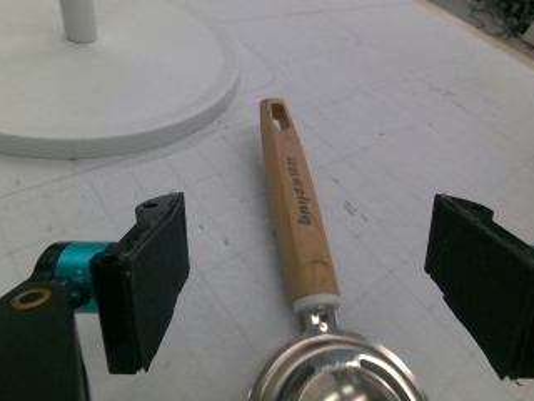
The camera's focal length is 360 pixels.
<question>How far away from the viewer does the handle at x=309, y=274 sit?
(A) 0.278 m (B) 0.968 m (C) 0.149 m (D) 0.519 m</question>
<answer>(C)</answer>
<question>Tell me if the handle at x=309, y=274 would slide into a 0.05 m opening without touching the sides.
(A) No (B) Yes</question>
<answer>(B)</answer>
